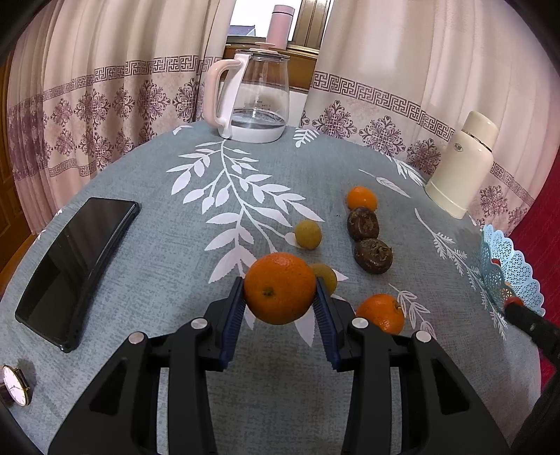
> Would the smaller orange seen at (358, 196) need a longer hook than the big orange seen at (279, 286) to pull it in to the camera?
Yes.
> Imagine walking toward the camera from a point far beyond both objects along its line of sight. Which would you reach second, the big orange seen at (279, 286) or the smaller orange seen at (358, 196)?
The big orange.
